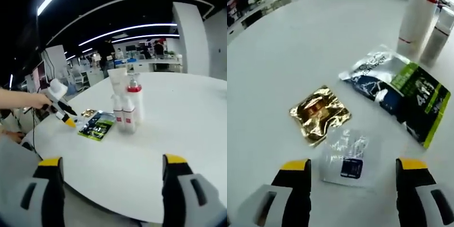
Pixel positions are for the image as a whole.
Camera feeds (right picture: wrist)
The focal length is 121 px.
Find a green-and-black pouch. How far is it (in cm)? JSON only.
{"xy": [398, 92], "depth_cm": 15.7}
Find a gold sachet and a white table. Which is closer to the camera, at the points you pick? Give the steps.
Gold sachet: pixel (320, 115), depth ≈ 14.9 cm
White table: pixel (259, 66), depth ≈ 20.2 cm
Compare the depths: 14.9 < 20.2
Answer: gold sachet
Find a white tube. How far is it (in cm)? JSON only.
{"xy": [413, 15], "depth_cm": 12.0}
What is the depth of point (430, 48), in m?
0.153
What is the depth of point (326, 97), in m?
0.160
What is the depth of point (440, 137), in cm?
13.1
